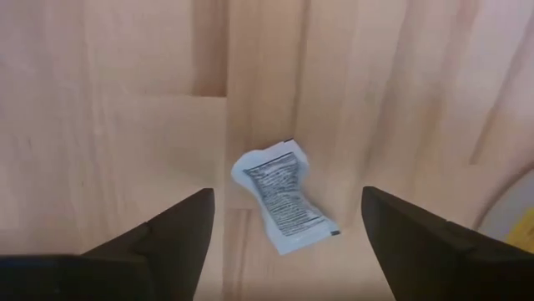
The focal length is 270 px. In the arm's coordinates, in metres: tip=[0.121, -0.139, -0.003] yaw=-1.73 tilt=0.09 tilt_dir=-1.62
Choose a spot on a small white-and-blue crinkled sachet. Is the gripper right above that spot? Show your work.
Small white-and-blue crinkled sachet: at (284, 199)
Where the gripper would land: (287, 185)
Gap right in the picture ≈ -0.002 m
Gap up in the picture ≈ -0.007 m
Picture right, in the arm's axes = (cos(yaw), sin(yaw)) = (cos(-1.73), sin(-1.73)) = (-0.159, -0.987)
Picture up, in the arm's axes = (-sin(yaw), cos(yaw)) = (0.987, -0.159)
Move = gap right × picture right + gap up × picture up = -0.002 × (-0.159, -0.987) + (-0.007) × (0.987, -0.159) = (-0.007, 0.003) m
Target = tip + move = (0.121, -0.139) + (-0.007, 0.003) = (0.114, -0.136) m
Length of the move = √((-0.007)² + 0.003²) = 0.008 m
Lined up (within 0.02 m)? 0.008 < 0.02, so yes
